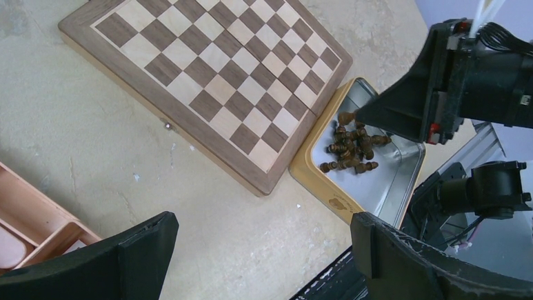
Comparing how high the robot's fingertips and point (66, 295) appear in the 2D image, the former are higher.
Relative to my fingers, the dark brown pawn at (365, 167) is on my right.
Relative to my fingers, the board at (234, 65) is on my left.
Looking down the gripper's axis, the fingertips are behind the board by 276 millimeters.
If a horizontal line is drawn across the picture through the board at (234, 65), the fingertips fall below it.
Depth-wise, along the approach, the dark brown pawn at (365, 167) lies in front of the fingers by 242 millimeters.
